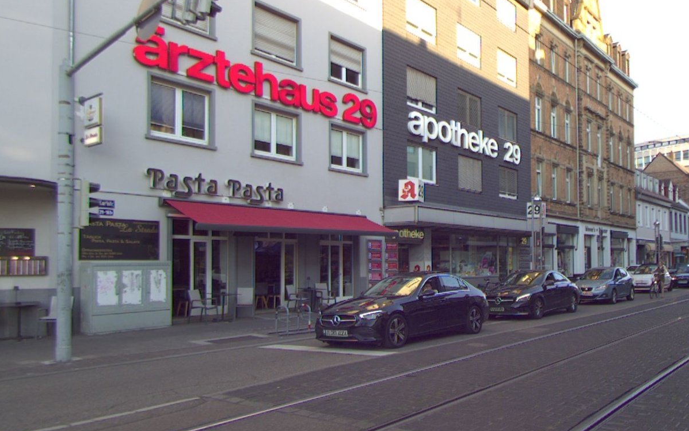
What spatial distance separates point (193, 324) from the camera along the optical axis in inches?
578

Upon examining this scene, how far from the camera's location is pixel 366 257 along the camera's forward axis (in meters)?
21.7

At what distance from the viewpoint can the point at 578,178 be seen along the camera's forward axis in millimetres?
37496

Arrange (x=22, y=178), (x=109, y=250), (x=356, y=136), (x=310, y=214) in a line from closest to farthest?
(x=22, y=178), (x=109, y=250), (x=310, y=214), (x=356, y=136)

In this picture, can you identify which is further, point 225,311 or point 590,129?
point 590,129

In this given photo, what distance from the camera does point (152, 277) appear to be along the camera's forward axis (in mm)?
14984

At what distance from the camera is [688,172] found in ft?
232

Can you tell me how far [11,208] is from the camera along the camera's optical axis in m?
13.7

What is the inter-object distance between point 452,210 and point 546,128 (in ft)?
48.4

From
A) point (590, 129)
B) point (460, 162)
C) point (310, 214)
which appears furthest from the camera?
point (590, 129)

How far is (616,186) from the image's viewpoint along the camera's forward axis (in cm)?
4396

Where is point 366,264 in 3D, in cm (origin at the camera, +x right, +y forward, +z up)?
(90, 2167, -181)

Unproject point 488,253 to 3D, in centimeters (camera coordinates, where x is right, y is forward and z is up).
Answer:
(811, 3094, -201)

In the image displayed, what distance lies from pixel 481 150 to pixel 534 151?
654 cm

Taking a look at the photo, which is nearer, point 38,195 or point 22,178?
point 22,178

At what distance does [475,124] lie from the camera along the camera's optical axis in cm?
2798

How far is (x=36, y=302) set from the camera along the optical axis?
1365cm

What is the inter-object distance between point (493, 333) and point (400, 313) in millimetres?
1838

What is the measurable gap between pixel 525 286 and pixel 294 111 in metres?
9.38

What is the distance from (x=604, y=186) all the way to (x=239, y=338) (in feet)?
120

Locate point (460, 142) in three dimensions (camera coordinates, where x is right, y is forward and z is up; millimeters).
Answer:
(5574, 26715, 3365)

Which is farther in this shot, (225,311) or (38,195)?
(225,311)

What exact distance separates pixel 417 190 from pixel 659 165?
64.7 m
